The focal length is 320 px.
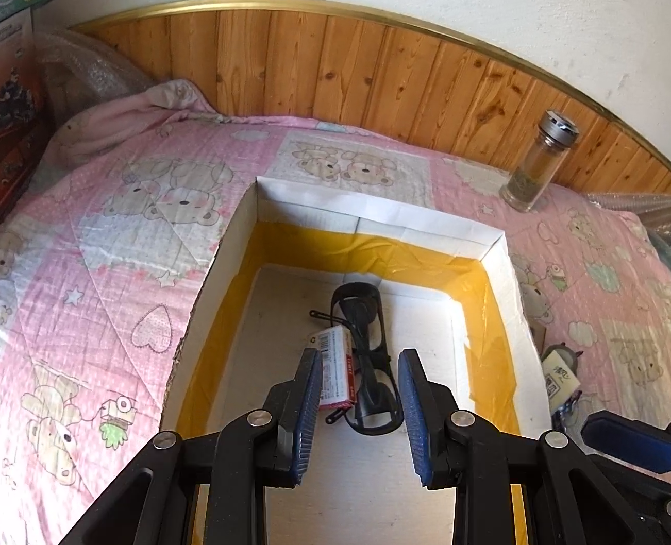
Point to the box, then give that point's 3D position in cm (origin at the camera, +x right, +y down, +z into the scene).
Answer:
(379, 212), at (3.5, -4.9, 25.3)

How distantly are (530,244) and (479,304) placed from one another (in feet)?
0.799

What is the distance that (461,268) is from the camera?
29.2cm

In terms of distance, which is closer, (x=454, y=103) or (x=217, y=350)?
(x=217, y=350)

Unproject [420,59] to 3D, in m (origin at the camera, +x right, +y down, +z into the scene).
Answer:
(0.132, -0.349, 0.422)

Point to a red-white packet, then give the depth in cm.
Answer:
(336,372), 25.4 cm

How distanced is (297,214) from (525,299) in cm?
31.4

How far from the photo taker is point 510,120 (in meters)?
0.484

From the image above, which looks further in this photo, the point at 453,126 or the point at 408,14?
the point at 453,126

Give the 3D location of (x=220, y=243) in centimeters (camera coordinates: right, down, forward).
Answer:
(-7.4, -1.9, 19.5)

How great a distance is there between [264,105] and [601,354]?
2.261 feet

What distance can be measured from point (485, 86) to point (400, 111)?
0.163 meters

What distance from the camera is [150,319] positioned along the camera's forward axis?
282 mm

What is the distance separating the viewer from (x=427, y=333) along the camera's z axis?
319 millimetres

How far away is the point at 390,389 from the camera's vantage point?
0.263 meters

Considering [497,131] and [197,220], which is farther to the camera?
[497,131]

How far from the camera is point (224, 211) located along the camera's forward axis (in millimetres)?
380

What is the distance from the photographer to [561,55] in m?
0.357

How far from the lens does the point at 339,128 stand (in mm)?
527
